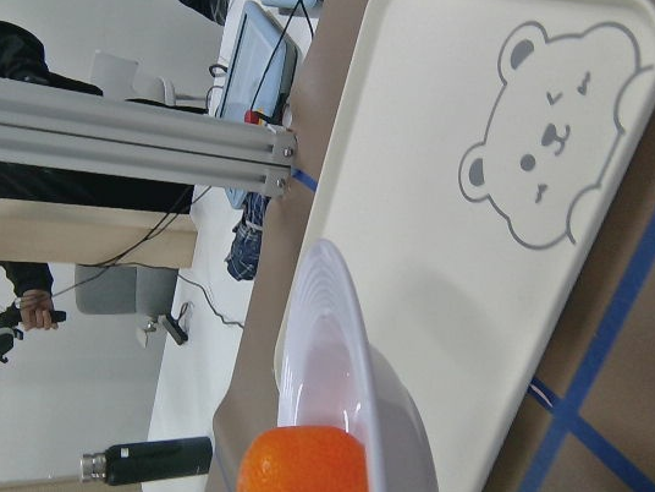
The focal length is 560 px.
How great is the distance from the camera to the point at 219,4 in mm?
1391

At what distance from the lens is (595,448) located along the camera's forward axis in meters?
0.261

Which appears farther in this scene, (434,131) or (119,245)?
(119,245)

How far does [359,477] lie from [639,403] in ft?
0.498

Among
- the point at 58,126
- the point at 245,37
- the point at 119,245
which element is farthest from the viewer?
the point at 119,245

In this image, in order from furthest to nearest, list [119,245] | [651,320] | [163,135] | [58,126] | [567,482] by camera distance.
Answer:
[119,245]
[163,135]
[58,126]
[567,482]
[651,320]

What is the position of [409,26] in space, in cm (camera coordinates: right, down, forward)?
(6.0, -16.0, 41.1)

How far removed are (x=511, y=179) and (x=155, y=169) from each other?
0.335m

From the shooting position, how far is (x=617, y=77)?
0.854 ft

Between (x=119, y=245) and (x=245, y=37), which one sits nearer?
(x=245, y=37)

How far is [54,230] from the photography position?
1149mm

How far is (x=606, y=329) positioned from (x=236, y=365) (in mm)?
495

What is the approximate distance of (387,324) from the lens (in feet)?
1.343

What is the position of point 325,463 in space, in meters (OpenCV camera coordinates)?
(-0.001, 0.063, 0.164)

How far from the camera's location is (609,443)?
25.6 cm

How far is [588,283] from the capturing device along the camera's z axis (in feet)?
0.886

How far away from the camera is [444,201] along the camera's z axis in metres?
0.363

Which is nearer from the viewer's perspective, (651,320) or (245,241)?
(651,320)

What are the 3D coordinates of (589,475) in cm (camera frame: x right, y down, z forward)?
(12.2, 10.7, 26.3)

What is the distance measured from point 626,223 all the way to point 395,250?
17.6cm

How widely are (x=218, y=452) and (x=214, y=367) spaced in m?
0.397

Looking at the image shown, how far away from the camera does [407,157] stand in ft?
1.318

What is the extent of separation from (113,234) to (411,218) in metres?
0.958
